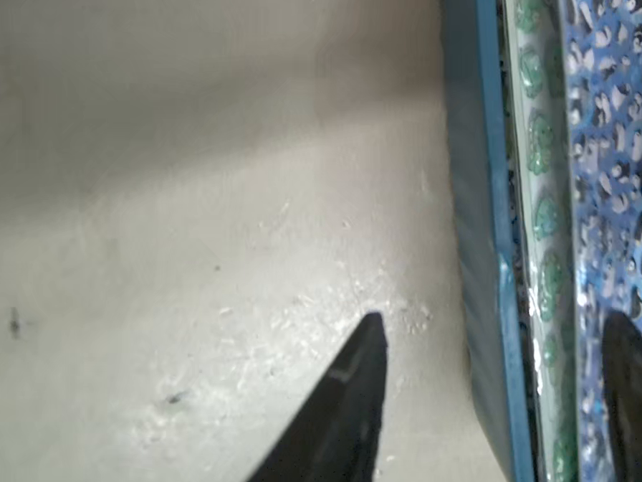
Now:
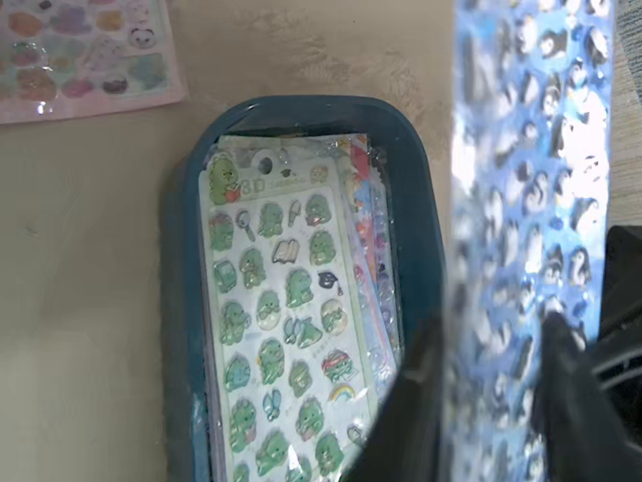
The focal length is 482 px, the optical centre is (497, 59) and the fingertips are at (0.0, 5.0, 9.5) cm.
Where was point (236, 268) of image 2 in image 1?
[541, 65]
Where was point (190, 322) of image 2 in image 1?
[489, 140]
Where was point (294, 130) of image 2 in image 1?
out of view
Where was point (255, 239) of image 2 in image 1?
[562, 28]
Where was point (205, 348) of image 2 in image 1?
[511, 174]
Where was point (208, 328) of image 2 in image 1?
[514, 143]
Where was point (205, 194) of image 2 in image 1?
out of view
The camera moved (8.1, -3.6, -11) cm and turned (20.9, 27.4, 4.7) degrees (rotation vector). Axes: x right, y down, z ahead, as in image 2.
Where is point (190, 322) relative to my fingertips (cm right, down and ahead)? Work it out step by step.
Match in image 1: (489, 140)
Lens distortion: small, but non-square pixels can throw off triangulation
Depth ≈ 22.5 cm
Right of the camera ≈ -14.4 cm
Down from the camera ≈ 11.5 cm
From the fingertips = (right, down, depth) − fingertips = (-14.4, 11.5, 22.5) − (0.0, 5.0, 9.5) = (-14.4, 6.5, 13.0) cm
If I closed now, would that point be between the fingertips? no
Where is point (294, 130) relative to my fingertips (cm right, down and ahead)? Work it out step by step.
Match in image 1: out of view, so can't triangulate
Depth ≈ 31.2 cm
Right of the camera ≈ -13.1 cm
Down from the camera ≈ 4.3 cm
From the fingertips = (right, down, depth) − fingertips = (-13.1, 4.3, 31.2) − (0.0, 5.0, 9.5) = (-13.1, -0.7, 21.7) cm
If I closed now, would that point be between the fingertips? no
